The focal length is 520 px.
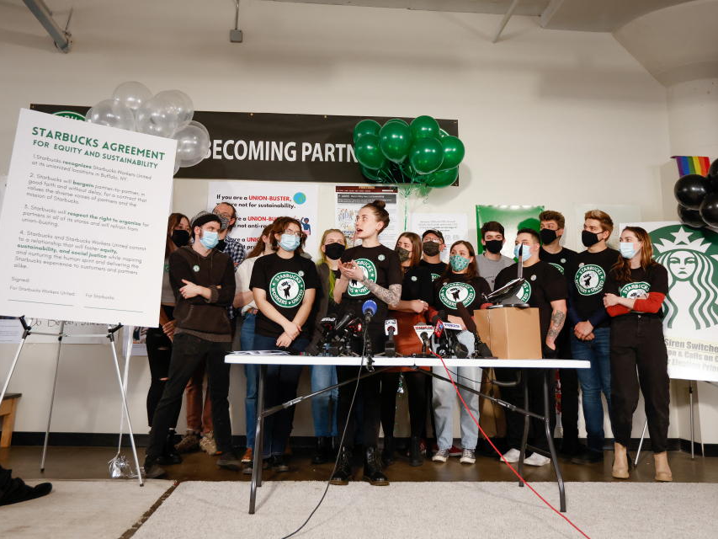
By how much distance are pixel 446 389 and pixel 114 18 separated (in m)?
4.08

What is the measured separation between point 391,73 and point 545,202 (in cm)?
174

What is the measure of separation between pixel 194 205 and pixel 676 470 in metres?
3.94

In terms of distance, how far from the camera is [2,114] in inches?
167

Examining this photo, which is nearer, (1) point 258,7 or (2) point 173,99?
(2) point 173,99

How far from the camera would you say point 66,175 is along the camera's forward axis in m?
2.74

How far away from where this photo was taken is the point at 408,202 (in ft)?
14.1

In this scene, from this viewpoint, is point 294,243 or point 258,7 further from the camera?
point 258,7

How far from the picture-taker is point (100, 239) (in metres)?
2.74

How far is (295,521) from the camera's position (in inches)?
83.0

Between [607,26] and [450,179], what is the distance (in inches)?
84.0

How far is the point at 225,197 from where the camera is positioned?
4232 millimetres

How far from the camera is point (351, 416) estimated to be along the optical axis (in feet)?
9.92

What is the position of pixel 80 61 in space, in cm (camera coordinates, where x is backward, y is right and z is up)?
(-437, -231, 173)

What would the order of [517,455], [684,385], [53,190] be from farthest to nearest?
[684,385]
[517,455]
[53,190]

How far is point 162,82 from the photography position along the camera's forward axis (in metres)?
4.40

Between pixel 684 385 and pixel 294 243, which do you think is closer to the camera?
pixel 294 243

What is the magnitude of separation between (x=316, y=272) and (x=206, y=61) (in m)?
2.42

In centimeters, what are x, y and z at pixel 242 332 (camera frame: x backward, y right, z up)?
(-355, -79, -43)

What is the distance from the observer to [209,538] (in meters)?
1.93

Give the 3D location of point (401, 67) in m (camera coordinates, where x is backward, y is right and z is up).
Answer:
(-4.53, 0.38, 1.77)

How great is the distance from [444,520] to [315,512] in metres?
0.55

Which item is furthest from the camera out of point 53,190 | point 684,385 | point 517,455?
point 684,385
